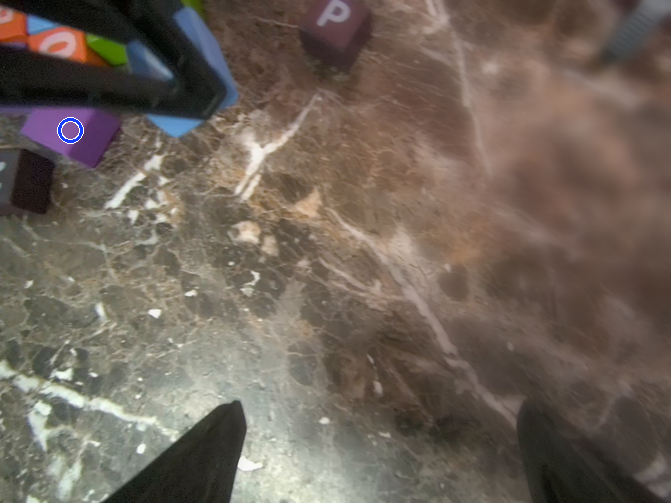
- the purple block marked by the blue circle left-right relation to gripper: left
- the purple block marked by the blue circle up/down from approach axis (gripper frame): 0.08 m up
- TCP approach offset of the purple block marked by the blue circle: 0.09 m
